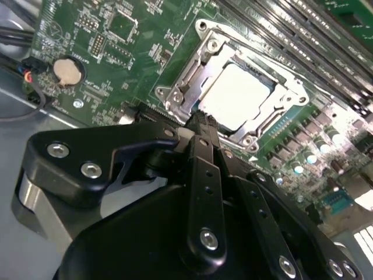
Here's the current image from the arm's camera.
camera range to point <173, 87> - 172 mm
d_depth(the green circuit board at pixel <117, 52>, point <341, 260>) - 82 mm
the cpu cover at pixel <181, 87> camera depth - 171 mm
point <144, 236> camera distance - 63 mm
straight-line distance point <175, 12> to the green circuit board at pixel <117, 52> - 50 mm
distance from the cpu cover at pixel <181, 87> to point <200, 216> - 120 mm
